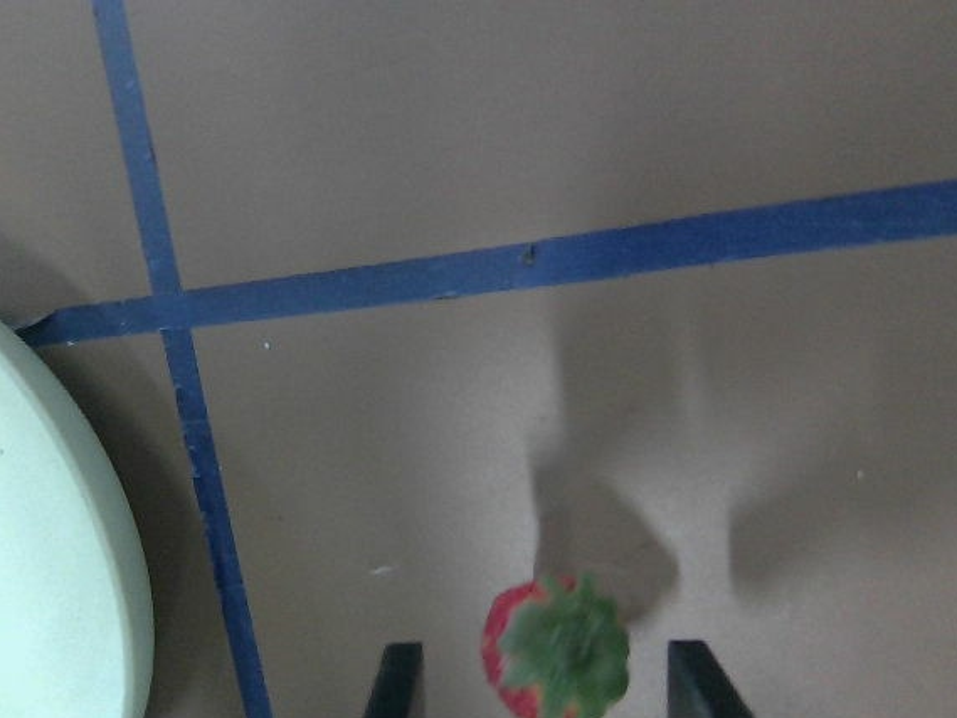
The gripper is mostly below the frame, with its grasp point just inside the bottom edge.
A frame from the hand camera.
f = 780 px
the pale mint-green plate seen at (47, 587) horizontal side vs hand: left
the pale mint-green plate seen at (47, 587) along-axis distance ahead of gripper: 7.8 centimetres
